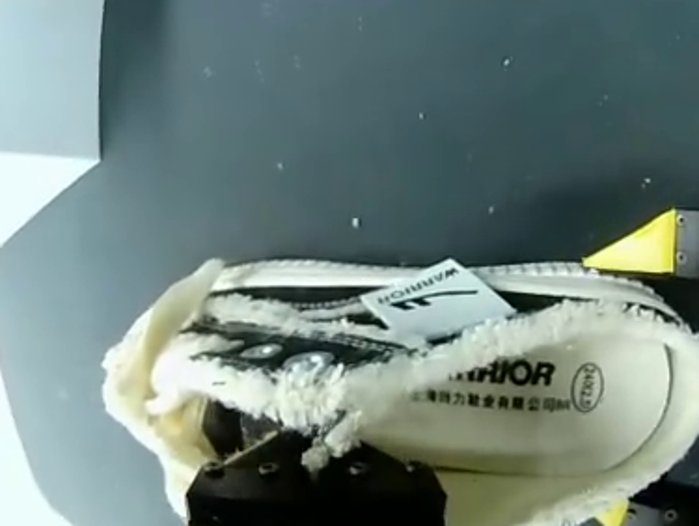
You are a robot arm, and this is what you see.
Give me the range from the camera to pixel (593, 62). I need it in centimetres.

approx. 12.7cm

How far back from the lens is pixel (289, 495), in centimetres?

approx. 7.4cm

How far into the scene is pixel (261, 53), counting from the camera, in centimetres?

approx. 18.5cm

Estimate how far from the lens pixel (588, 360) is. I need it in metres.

approx. 0.115m

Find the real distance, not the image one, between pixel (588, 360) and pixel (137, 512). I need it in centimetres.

approx. 35.5cm

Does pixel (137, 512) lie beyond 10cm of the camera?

yes

